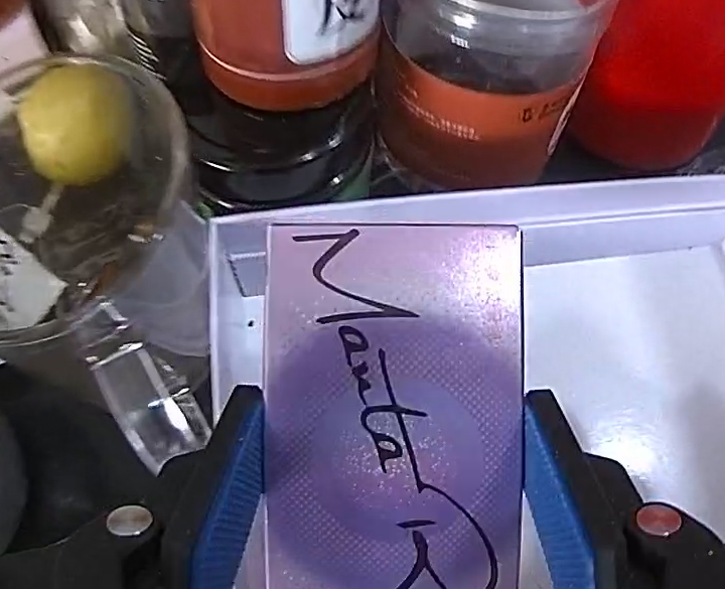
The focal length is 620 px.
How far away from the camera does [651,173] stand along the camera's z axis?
27.0 cm

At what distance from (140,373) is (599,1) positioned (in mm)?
172

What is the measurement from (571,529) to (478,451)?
1.21 inches

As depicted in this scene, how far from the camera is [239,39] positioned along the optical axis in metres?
0.157

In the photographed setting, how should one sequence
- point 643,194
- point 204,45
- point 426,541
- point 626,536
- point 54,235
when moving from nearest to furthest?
point 626,536 → point 426,541 → point 204,45 → point 643,194 → point 54,235

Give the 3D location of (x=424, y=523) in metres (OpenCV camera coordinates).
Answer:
(0.011, 0.042, 0.109)

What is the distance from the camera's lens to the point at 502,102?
7.80 inches

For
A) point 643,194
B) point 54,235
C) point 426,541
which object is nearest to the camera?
point 426,541

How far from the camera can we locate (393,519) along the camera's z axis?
109mm

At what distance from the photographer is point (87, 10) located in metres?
0.231

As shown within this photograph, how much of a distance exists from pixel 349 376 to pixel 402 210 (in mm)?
97

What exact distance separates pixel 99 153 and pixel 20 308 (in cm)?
7.0

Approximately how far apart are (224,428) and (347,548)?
33 mm

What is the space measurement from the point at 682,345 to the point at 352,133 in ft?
0.525

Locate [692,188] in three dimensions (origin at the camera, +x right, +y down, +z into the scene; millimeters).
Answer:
(125, -38, 208)

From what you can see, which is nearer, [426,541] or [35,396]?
[426,541]

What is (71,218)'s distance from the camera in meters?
0.235

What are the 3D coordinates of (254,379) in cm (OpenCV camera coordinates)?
(-3.9, 3.1, 22.1)

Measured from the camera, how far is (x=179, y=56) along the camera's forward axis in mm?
199

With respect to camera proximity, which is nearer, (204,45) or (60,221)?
(204,45)

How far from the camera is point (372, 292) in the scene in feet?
0.375

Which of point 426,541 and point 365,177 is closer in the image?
point 426,541

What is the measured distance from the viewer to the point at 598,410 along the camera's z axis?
222 millimetres
